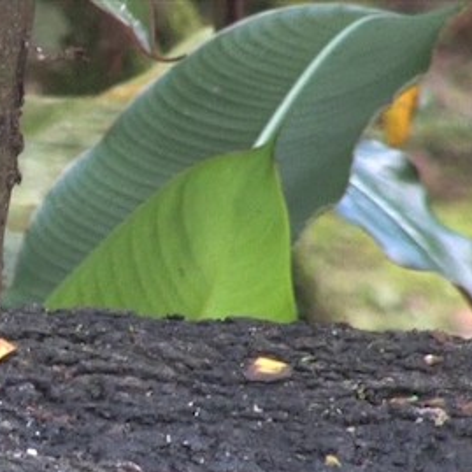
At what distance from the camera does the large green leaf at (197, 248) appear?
around 1.77m
